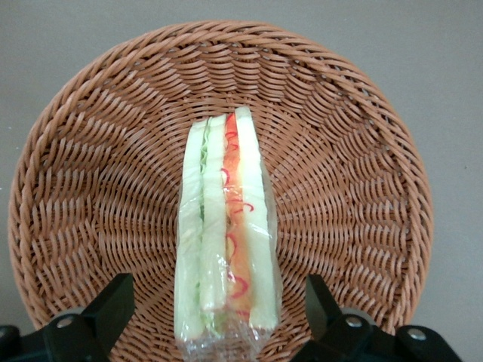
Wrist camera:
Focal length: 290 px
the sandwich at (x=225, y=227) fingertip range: 3.4 cm.
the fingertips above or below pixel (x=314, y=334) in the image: Above.
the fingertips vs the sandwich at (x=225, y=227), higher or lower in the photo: Lower.
